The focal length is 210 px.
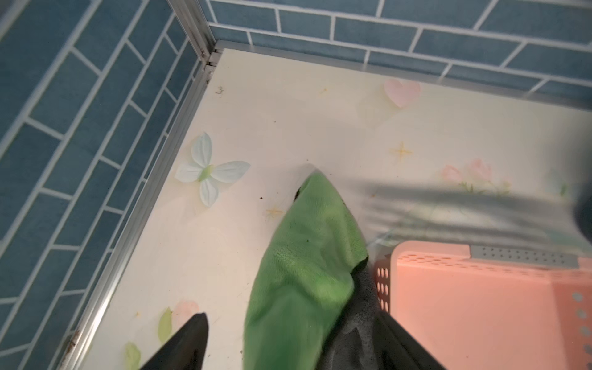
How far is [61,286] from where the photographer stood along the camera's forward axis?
0.295 meters

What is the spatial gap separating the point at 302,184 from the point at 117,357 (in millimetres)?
328

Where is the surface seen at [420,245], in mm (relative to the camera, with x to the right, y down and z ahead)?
(119, 40, 187)

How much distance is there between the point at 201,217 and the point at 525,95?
50.8cm

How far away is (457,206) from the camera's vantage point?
27.2 centimetres

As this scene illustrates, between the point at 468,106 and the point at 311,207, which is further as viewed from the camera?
the point at 468,106

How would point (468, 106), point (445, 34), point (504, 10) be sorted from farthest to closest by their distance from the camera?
point (468, 106) > point (445, 34) > point (504, 10)

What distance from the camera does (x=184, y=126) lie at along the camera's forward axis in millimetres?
360

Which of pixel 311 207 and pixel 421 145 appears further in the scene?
pixel 421 145

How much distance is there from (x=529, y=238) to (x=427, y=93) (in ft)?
0.731

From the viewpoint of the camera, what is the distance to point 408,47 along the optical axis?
0.307 meters

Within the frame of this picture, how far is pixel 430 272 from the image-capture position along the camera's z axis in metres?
0.254

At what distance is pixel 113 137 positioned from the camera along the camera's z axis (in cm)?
31.8

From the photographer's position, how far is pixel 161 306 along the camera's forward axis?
0.282m

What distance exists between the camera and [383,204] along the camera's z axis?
0.283 metres

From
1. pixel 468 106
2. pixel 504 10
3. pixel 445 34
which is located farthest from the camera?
pixel 468 106

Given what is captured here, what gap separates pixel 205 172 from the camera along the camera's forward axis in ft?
1.072

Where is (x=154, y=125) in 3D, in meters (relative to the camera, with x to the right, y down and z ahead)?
(-0.244, -0.123, 0.374)

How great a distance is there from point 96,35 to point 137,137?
0.131 meters

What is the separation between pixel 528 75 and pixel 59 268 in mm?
693

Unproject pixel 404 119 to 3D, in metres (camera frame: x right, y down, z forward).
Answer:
(0.175, -0.111, 0.313)

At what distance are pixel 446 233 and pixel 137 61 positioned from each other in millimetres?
506

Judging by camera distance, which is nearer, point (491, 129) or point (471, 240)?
point (471, 240)
